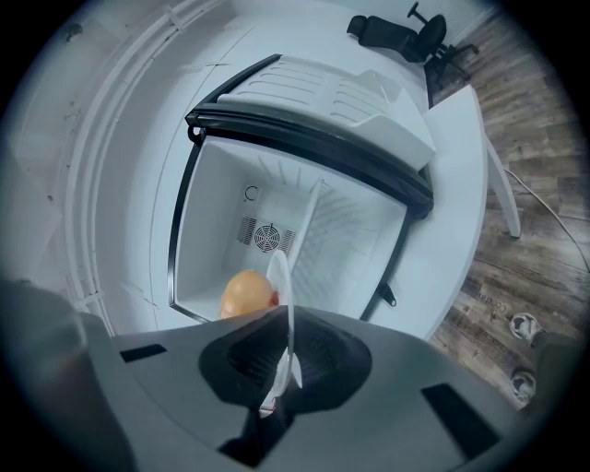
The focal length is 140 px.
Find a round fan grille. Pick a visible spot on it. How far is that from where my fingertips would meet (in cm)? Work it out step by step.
Where the fingertips would meet: pixel (283, 303), depth ≈ 10.7 cm
Round fan grille: pixel (265, 236), depth ≈ 44.0 cm
Forward = object depth − fingertip depth = 44.0 − 10.7 = 33.3 cm
Right of the fingertips ≈ -7.9 cm
Down from the fingertips ≈ -5.6 cm
Distance = √(forward² + right² + down²) = √(33.3² + (-7.9)² + (-5.6)²) = 34.7 cm
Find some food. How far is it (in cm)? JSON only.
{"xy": [249, 292], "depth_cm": 13.7}
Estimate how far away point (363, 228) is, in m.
0.37
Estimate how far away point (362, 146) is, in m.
0.17
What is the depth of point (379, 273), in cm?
25.6
